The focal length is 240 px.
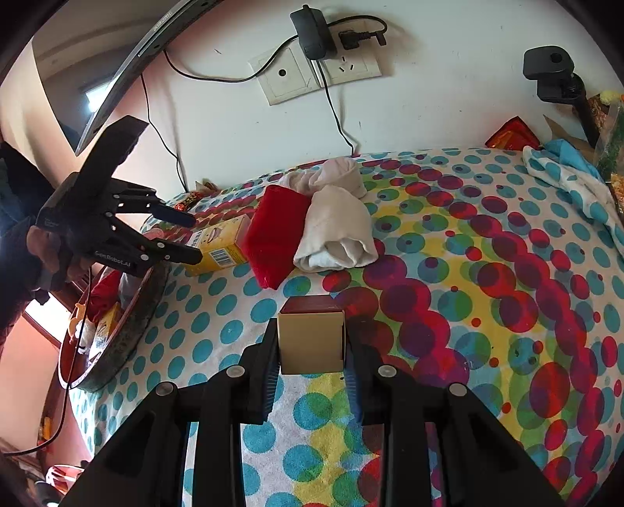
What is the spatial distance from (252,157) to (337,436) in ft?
1.358

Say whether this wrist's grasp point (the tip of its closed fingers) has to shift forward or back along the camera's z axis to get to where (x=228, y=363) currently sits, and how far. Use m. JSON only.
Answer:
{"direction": "forward", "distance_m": 0.040}

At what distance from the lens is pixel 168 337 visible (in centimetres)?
21.3

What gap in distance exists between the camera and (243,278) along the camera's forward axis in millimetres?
233

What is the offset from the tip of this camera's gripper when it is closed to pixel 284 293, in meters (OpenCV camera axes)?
(-0.024, -0.013, 0.071)

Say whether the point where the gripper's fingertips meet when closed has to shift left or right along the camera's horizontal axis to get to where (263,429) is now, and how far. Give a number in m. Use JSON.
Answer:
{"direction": "left", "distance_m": 0.032}

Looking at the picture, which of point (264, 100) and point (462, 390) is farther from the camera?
point (264, 100)

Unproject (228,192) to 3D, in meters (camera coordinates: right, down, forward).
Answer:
(-0.155, -0.137, 0.419)

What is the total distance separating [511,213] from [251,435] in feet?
0.908

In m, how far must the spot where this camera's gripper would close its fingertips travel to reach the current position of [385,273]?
0.078

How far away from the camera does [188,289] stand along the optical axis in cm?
25.7

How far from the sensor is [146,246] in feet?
0.556

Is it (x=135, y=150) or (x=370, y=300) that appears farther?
(x=135, y=150)

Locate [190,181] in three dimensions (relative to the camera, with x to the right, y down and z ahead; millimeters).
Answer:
(-271, -187, 466)

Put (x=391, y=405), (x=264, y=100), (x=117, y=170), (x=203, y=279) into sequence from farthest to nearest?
(x=117, y=170)
(x=264, y=100)
(x=203, y=279)
(x=391, y=405)

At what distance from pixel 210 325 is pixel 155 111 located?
44.6 centimetres

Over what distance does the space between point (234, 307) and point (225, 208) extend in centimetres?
22.4

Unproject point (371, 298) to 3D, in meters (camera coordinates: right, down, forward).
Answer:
(0.043, 0.023, 0.165)

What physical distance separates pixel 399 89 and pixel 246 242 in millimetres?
272

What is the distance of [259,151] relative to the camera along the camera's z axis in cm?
37.1

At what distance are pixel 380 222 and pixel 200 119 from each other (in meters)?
0.366

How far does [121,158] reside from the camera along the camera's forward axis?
0.399ft

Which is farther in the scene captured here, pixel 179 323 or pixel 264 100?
pixel 264 100

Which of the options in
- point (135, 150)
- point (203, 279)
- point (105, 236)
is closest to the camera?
point (105, 236)

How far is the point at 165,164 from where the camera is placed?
1.451 feet

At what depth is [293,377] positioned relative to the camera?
145mm

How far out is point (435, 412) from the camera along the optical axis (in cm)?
6.2
